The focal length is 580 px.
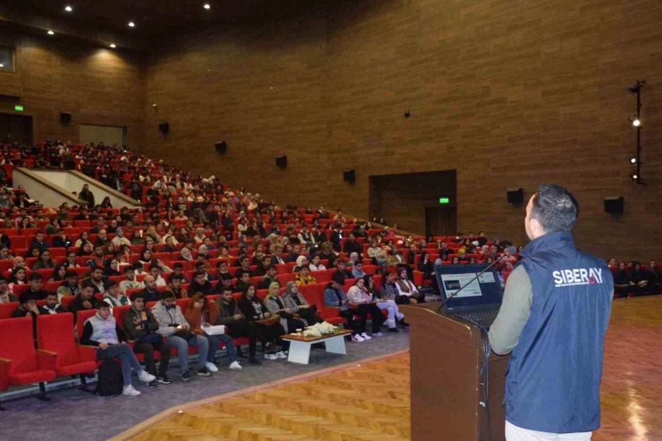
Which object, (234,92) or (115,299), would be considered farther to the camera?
(234,92)

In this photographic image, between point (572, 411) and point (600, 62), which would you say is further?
point (600, 62)

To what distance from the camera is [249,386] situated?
526cm

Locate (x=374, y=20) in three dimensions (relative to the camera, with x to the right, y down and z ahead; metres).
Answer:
(1.23, -5.58, 16.21)

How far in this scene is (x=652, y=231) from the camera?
11512 millimetres

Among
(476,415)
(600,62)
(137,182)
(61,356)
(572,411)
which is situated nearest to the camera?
(572,411)

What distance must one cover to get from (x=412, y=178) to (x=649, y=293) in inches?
283

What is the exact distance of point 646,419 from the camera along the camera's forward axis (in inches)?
157

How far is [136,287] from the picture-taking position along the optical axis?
7.19 meters

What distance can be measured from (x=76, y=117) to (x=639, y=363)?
66.8 ft

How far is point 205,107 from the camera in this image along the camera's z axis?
20167 mm

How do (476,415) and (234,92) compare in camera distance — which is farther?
(234,92)

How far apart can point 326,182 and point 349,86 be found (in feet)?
9.42

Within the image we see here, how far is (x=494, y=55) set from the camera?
45.2ft

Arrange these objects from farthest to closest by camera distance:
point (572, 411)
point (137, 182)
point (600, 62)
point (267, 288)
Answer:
1. point (137, 182)
2. point (600, 62)
3. point (267, 288)
4. point (572, 411)

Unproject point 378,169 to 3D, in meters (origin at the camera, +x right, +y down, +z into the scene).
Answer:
(1.33, -1.42, 16.23)

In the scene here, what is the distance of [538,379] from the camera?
1.71 meters

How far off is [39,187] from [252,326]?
404 inches

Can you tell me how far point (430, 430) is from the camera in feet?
8.09

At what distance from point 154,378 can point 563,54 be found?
11064mm

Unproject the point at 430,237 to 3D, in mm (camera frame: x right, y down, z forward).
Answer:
(2389, 400, 13894)

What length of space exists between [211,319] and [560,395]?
5.26 m

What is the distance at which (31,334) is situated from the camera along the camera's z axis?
507 cm
